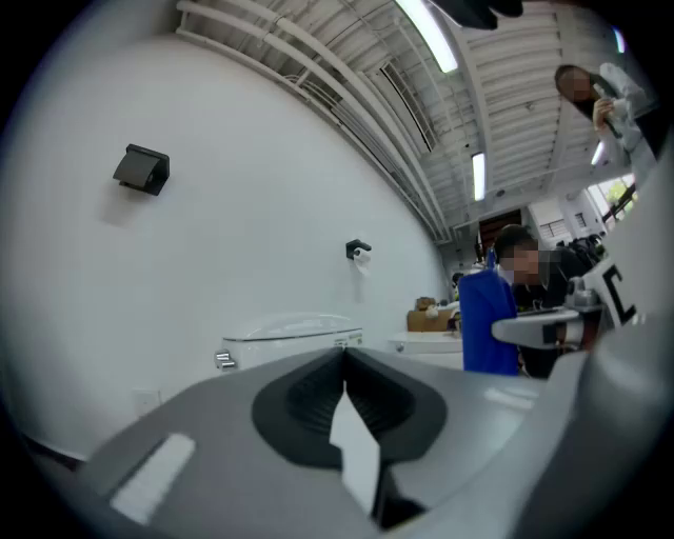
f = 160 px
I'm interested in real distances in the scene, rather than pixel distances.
What's the length of the vector from point 232,201 to point 467,241?
670.3 cm

Along the viewing direction, how far away is point 271,382?
6.0 cm

Would you say point 411,202 sits under 100 cm away from the camera? True or false?
false

How much distance lies between point 455,353 and point 271,382, point to point?
84.5 cm

What's the distance to point 455,353 from the camera position?
58.7 cm

